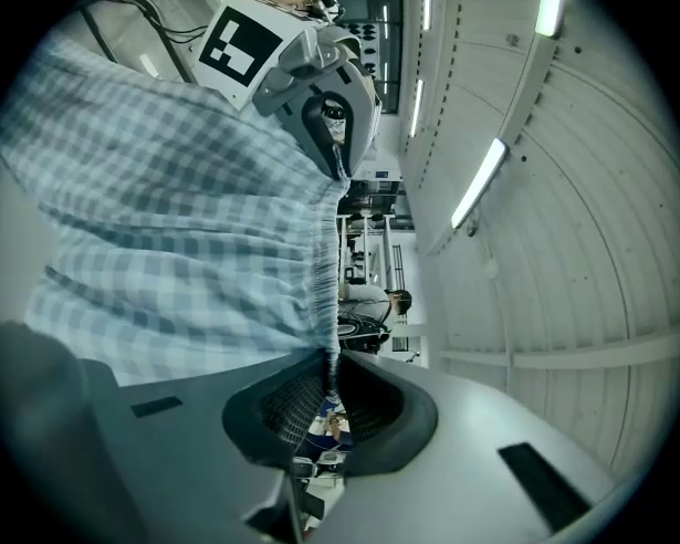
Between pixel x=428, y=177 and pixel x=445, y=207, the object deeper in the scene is pixel x=428, y=177.
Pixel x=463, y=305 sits 2.18 m from the camera.
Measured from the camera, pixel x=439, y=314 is 2.77 m away.
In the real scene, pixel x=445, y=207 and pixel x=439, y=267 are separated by 1.13 m, point to point.
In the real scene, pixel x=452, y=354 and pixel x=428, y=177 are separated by 3.37 m, point to point.
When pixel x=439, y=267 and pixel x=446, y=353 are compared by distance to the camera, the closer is pixel x=446, y=353.
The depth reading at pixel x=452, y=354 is 2.09 m.
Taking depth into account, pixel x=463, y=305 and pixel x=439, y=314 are 0.65 m apart.
